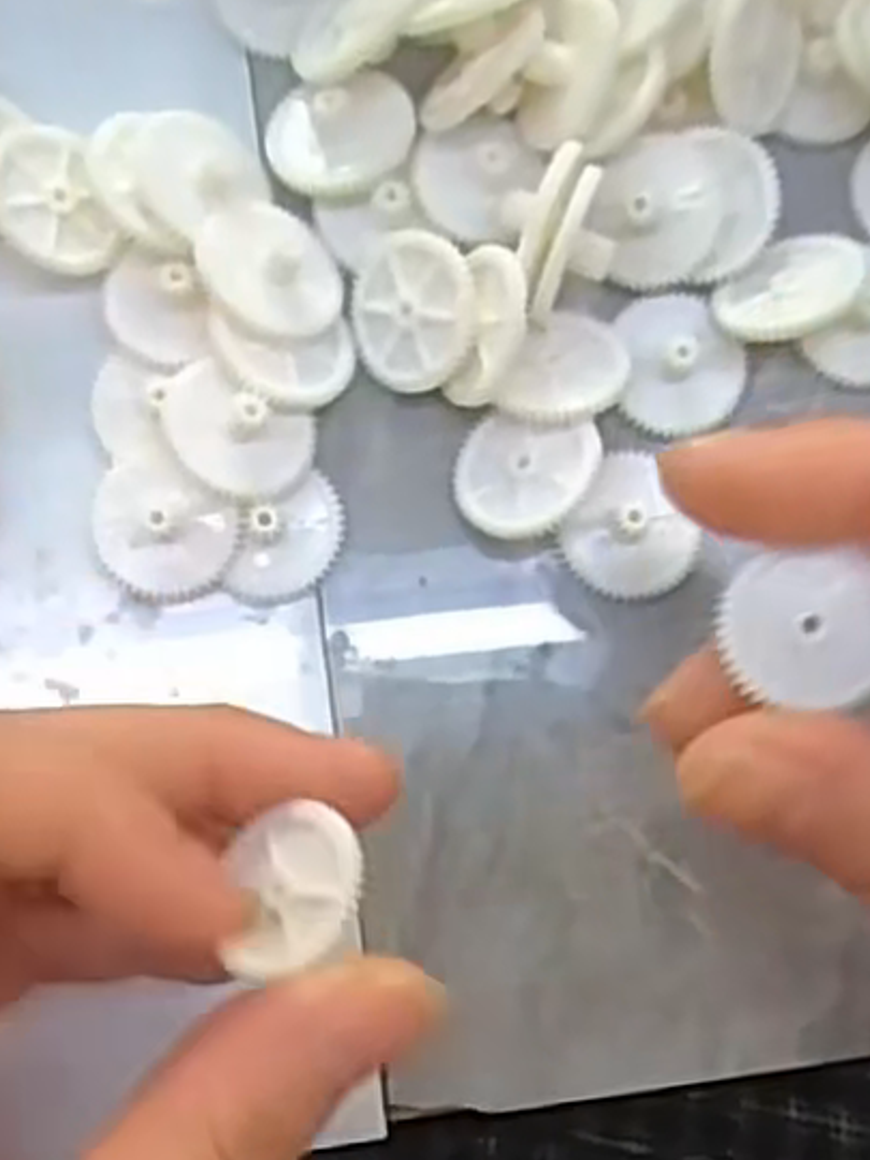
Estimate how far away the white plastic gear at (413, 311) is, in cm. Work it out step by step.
Opposite edges: (413, 229), (413, 394)
Physical size ≈ 2.4 cm
Size in the image = 394 - 229 = 165 px
Focal length ≈ 1520 px
Depth = focal length · physical size / size in the image = 1520 · 2.4 / 165 = 22.1 cm
